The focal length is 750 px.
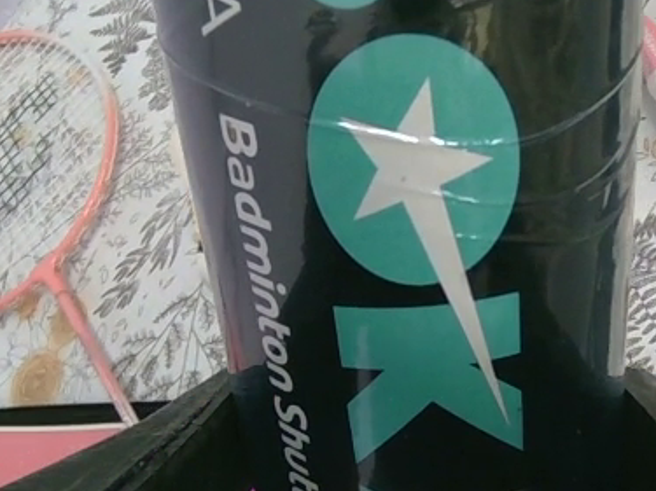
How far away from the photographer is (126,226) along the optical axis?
0.489 metres

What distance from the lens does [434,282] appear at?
0.088 meters

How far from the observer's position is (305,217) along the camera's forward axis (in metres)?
0.089

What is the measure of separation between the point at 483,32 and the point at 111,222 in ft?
1.458

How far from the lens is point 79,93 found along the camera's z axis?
1.834 feet

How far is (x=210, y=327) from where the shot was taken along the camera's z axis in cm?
42.9

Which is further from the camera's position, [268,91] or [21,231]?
[21,231]

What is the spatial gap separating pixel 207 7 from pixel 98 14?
53.7 cm

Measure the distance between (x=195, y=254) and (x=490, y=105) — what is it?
15.19 inches

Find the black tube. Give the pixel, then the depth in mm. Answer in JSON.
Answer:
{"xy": [410, 124], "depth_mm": 82}

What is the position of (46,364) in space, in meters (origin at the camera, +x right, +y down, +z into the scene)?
(-0.166, 0.072, 0.479)

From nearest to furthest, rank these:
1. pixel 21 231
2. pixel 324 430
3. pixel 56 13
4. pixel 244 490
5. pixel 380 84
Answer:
pixel 380 84 → pixel 324 430 → pixel 244 490 → pixel 21 231 → pixel 56 13

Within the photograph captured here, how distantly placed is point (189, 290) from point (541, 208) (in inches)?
14.76

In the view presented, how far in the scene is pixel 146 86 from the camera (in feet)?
1.736

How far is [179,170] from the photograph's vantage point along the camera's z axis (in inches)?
19.12

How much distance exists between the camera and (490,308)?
0.090 metres

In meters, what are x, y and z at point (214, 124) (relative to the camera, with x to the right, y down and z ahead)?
(-0.013, -0.014, 0.092)

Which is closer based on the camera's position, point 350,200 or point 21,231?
point 350,200
